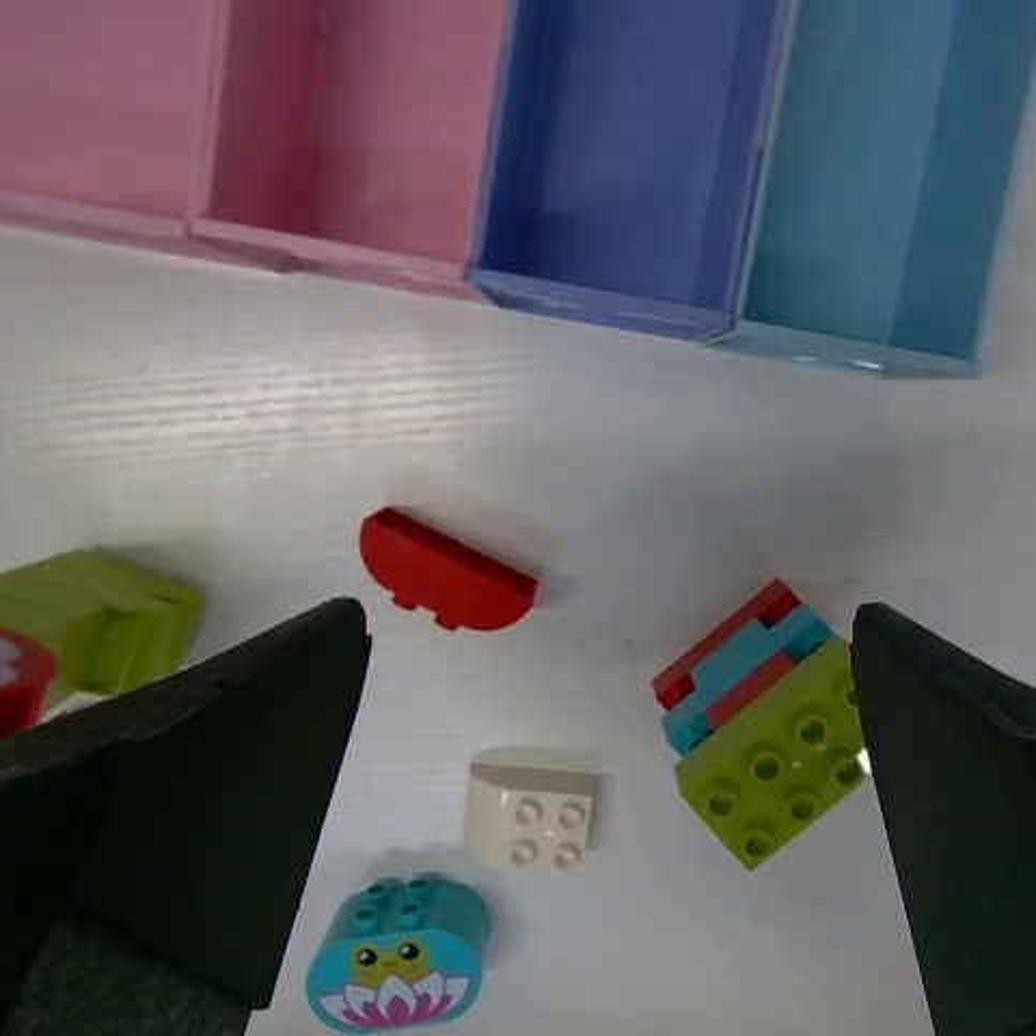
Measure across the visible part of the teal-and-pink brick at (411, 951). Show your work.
Actual size: about 6.2 cm
Opposite edges: (311, 962), (487, 944)
Size in pixels = sqrt((487 - 311)^2 + (962 - 944)^2) = 177 px
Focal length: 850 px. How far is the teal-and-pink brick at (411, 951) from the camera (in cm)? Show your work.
Distance = focal length * actual size / size in pixels = 850 * 6.2 / 177 = 29.8 cm
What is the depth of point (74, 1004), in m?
0.08
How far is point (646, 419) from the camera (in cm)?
31.3
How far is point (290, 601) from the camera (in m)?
0.31
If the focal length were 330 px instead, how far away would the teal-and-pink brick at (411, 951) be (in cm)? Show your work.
Distance = focal length * actual size / size in pixels = 330 * 6.2 / 177 = 11.6 cm
